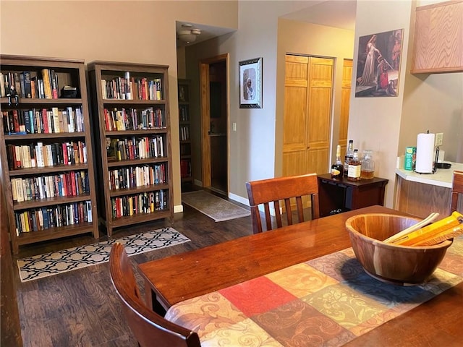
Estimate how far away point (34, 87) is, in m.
3.051
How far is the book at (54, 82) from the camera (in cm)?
310.9
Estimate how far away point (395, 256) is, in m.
0.961
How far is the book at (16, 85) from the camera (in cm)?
296.7
